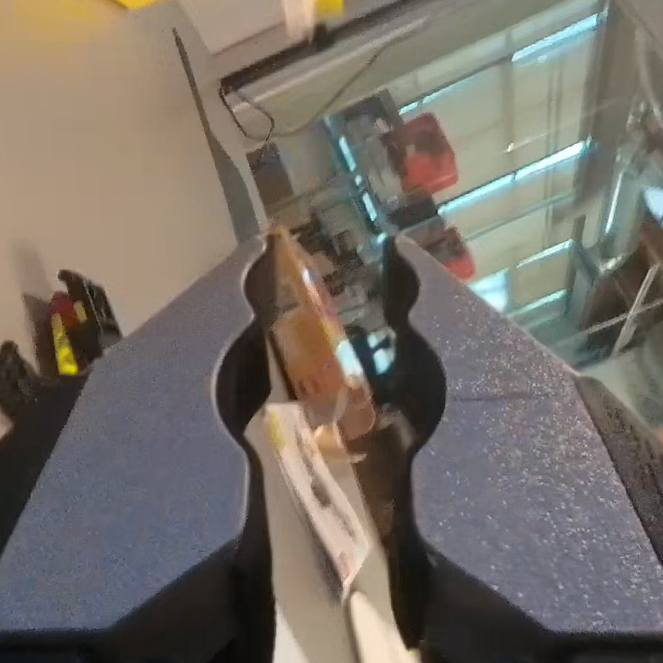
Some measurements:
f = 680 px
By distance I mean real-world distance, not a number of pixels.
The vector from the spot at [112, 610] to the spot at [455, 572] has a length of 3.4 cm.
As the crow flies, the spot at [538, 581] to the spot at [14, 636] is 5.0 cm.
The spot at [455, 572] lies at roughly 7.0 cm from the camera.
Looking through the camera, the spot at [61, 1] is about 41.9 cm away.
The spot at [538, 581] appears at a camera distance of 6.9 cm.
